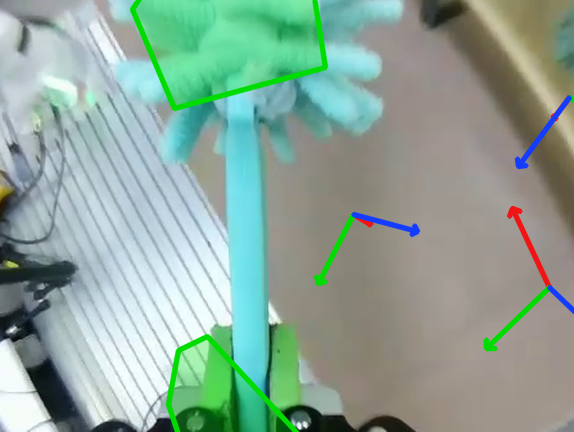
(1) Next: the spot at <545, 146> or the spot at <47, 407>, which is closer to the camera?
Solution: The spot at <545, 146>
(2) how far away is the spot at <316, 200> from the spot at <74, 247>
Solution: 20.4 inches
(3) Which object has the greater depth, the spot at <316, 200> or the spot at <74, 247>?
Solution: The spot at <74, 247>
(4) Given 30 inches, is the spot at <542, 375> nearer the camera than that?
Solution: Yes
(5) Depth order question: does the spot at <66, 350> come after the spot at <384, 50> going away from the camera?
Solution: Yes
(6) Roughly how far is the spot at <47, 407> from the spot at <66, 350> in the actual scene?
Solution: 5.0 inches
